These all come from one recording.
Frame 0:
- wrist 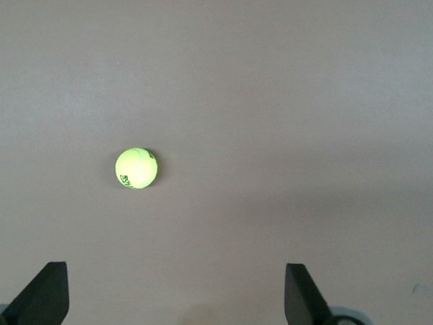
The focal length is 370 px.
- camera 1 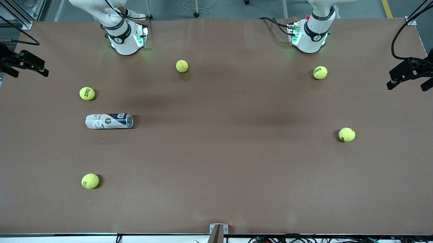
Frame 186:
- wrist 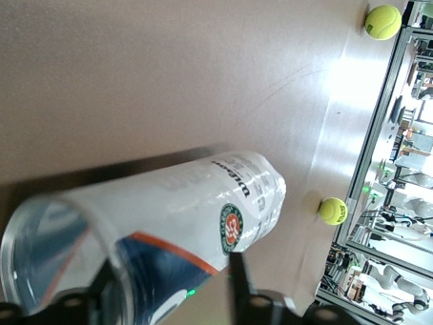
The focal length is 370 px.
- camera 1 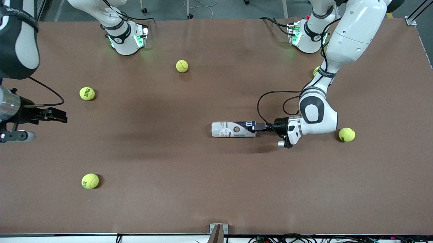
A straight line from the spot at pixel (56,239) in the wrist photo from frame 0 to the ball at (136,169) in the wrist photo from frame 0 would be 0.211m long.
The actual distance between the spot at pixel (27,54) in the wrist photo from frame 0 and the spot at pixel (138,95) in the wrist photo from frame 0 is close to 0.204m.
